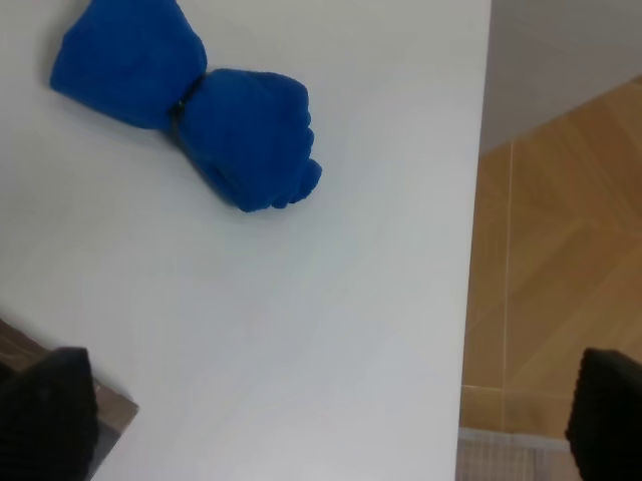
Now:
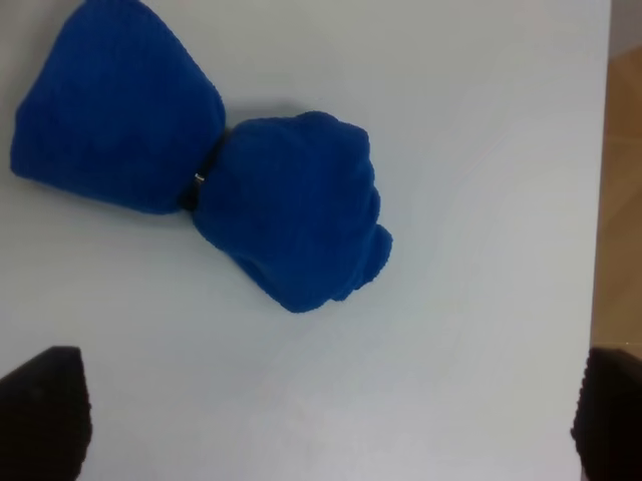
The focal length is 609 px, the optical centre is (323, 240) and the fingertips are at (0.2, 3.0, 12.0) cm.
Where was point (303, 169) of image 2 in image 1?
[261, 103]
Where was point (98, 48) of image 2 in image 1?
[125, 2]
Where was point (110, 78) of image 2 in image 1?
[131, 21]
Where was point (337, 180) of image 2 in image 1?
[284, 116]
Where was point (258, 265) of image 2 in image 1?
[221, 169]
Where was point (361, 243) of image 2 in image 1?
[298, 162]
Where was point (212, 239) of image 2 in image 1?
[189, 147]
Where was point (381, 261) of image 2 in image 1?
[312, 183]
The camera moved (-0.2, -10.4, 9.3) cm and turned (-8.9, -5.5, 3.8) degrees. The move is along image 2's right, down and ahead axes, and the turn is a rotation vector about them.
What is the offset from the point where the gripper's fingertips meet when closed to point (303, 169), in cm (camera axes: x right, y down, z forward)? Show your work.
In image 1: (261, 103)
Lens distortion: small
With the camera's turn undone = (261, 103) rotated by (8.9, 5.5, -3.8) degrees = (306, 3)
Disparity in y = 3 − 169 = -166 px
Pixels from centre = 3 − 240 = -237 px
Depth = (focal length × move down − pixels from centre × move ahead) ÷ disparity = (609 × (-10.4) − (-237) × 9.3) ÷ (-166) = (-6333.6 − (-2204.1)) ÷ (-166) = -4129.5 ÷ (-166) = 24.9 cm
Right of the camera = (x − centre x) × depth ÷ focal length = (303 − 323) × 24.9 ÷ 609 = -0.8 cm
Down from the camera = (y − centre y) × depth ÷ focal length = (169 − 240) × 24.9 ÷ 609 = -2.9 cm
Offset = (right, down, depth) − fingertips = (-0.8, -2.9, 24.9) − (0.2, 3.0, 12.0) = (-1.0, -5.9, 12.9) cm
Between the fingers? no
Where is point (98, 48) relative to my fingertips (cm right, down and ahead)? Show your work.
In image 1: (125, 2)
Lens distortion: small
With the camera's turn undone = (125, 2) rotated by (8.9, 5.5, -3.8) degrees = (157, -93)
Disparity in y = -93 − 48 = -141 px
Pixels from centre = -93 − 240 = -333 px
Depth = (focal length × move down − pixels from centre × move ahead) ÷ disparity = (609 × (-10.4) − (-333) × 9.3) ÷ (-141) = (-6333.6 − (-3096.9)) ÷ (-141) = -3236.7 ÷ (-141) = 23.0 cm
Right of the camera ≈ -8.3 cm
Down from the camera ≈ -7.1 cm
Offset = (right, down, depth) − fingertips = (-8.3, -7.1, 23.0) − (0.2, 3.0, 12.0) = (-8.5, -10.1, 11.0) cm
Between the fingers? no
